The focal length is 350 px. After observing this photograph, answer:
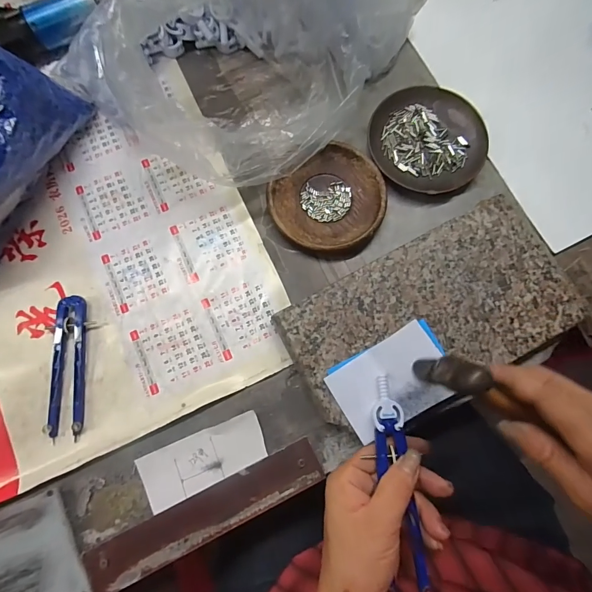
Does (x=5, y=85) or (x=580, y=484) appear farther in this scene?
(x=5, y=85)

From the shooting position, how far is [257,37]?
381 millimetres

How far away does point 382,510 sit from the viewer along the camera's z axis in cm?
24.7

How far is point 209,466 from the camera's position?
306 millimetres

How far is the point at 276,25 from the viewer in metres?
0.375

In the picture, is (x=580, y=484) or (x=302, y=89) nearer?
(x=580, y=484)

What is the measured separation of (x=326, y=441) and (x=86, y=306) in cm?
25.2

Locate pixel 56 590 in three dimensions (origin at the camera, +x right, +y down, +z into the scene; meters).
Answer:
(-0.189, 0.233, 0.280)

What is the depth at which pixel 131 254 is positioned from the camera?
0.345 m

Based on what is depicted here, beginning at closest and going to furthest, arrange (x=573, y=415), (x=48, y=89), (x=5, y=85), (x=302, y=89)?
(x=573, y=415) < (x=5, y=85) < (x=48, y=89) < (x=302, y=89)

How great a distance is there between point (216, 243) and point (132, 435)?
0.618ft

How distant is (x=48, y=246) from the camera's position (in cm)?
34.8

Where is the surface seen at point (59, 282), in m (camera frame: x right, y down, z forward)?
(-0.228, -0.013, 0.341)

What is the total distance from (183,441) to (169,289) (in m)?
0.138

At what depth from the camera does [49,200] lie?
35.7 cm

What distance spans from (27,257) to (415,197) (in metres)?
0.387

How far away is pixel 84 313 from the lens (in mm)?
328

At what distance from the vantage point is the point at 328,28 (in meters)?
0.340

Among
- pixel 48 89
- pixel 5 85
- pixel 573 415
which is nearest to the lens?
pixel 573 415

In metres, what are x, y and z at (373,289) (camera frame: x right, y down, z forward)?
(0.068, -0.006, 0.314)

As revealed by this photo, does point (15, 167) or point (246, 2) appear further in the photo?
point (246, 2)

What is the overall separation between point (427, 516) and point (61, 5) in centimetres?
57.0

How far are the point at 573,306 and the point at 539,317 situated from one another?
0.032m
